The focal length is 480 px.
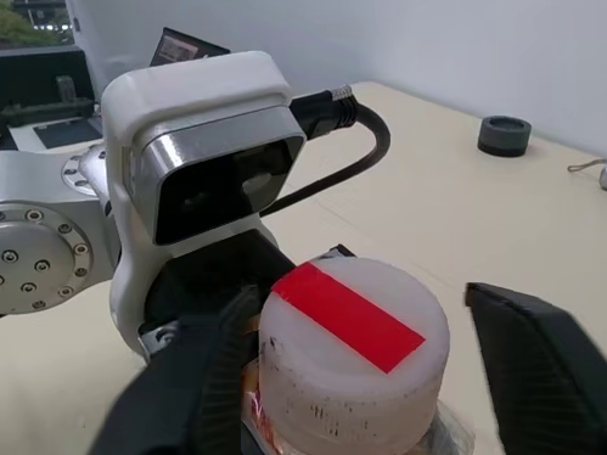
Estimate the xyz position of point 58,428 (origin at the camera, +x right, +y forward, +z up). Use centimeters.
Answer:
(-14.2, 27.3, -11.7)

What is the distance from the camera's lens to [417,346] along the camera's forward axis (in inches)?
3.72

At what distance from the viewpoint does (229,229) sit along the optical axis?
0.551ft

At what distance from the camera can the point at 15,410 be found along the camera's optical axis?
0.284m

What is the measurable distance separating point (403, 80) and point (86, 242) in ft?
2.585

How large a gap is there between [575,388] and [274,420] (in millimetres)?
63

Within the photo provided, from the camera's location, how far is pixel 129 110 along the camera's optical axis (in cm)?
11.7

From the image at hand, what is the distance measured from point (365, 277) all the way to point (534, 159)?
62.0cm

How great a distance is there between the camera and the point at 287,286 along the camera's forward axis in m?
0.108

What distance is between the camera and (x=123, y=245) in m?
0.157

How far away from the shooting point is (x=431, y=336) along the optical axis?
96mm

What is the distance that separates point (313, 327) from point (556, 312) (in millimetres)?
45

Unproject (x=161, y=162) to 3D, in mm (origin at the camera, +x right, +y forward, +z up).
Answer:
(-34, 116, 15)

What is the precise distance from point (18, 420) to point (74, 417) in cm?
3.2

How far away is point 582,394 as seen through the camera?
6.2 cm

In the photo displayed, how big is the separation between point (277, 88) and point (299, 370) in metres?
0.075

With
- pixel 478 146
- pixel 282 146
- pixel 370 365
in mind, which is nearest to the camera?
pixel 370 365

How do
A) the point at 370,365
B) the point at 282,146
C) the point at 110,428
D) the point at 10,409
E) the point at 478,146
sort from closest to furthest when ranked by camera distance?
1. the point at 110,428
2. the point at 370,365
3. the point at 282,146
4. the point at 10,409
5. the point at 478,146

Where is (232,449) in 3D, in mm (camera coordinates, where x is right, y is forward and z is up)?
(-11, 75, -36)

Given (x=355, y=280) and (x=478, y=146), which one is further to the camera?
(x=478, y=146)

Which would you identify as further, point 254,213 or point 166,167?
point 254,213

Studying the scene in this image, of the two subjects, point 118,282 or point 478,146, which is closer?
point 118,282

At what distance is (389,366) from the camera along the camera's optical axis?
0.299 feet
